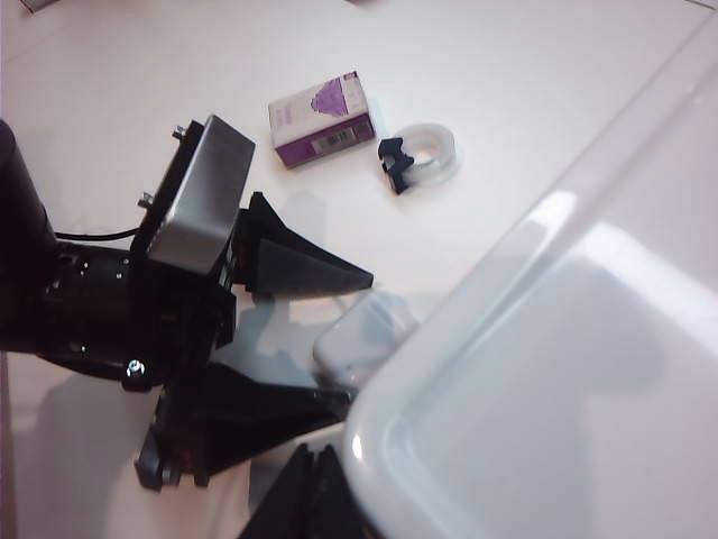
<question>Which has more distance from the camera: the case at x=359, y=337 or the spot at x=241, y=389?</question>
<answer>case at x=359, y=337</answer>
<question>Let me check the distance from the case at x=359, y=337 to the purple-and-white box at x=322, y=118. Answer in cm. A rough figure will do. Just the number.</question>
<answer>18</answer>
<question>Is the spot at x=210, y=281 or is the spot at x=46, y=371 the farther one from the camera?</question>
<answer>spot at x=46, y=371</answer>
<question>Would the spot at x=405, y=213 be farther from the viewpoint than the spot at x=47, y=83? Reply YES or NO.</question>
<answer>NO.</answer>
<question>Let me know whether the purple-and-white box at x=322, y=118 is farther from the camera than 60 centimetres. Reply YES or NO.</question>
<answer>NO.</answer>
<question>camera to the spot at x=488, y=102 distance pls
Answer in cm. A rough figure will do. Just the number.</question>
<answer>37</answer>
